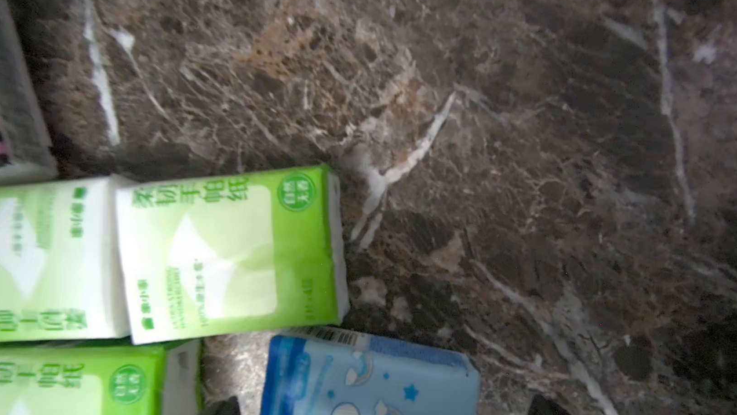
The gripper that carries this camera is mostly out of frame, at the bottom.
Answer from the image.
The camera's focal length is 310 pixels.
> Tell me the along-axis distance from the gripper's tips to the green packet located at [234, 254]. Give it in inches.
about 0.9 in
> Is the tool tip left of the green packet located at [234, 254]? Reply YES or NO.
NO
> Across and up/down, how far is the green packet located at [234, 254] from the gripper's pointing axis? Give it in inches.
left by 1.9 in, up by 1.5 in
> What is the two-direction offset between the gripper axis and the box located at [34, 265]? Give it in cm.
left by 11.7 cm, up by 3.4 cm
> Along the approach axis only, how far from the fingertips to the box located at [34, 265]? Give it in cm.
about 2.4 cm
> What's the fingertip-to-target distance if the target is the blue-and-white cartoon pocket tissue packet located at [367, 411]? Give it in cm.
about 0.8 cm
